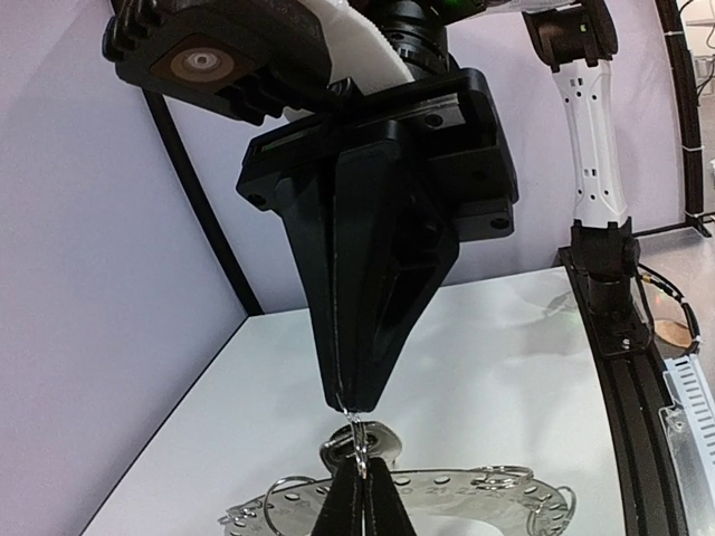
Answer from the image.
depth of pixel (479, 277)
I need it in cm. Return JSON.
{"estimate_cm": 73.4}
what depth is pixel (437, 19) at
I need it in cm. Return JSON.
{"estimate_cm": 17.1}
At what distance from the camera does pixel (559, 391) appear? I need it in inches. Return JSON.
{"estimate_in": 15.4}
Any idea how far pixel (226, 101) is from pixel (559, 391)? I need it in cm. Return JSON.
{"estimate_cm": 45.0}
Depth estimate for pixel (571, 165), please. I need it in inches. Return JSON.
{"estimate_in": 22.6}
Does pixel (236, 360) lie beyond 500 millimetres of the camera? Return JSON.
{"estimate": true}
